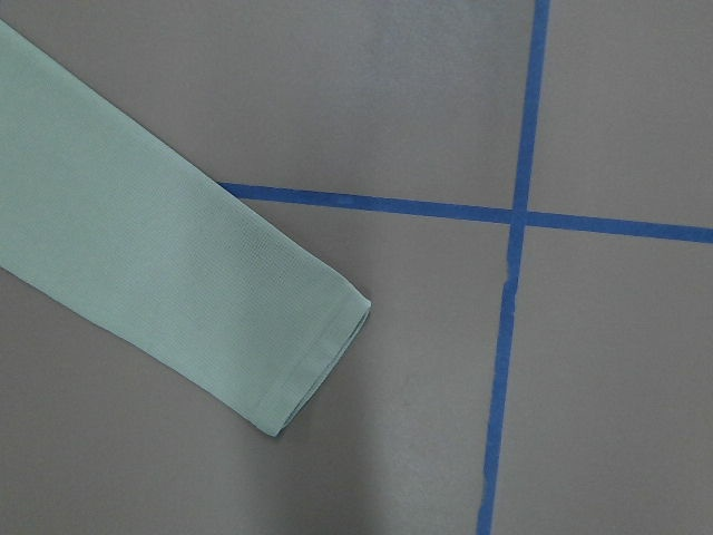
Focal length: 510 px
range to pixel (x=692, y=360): 350 millimeters
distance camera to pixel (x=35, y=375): 384 millimeters
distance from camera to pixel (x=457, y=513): 364 millimeters
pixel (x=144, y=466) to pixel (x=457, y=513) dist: 230 millimeters
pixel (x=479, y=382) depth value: 361 millimeters
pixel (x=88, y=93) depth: 377 millimeters
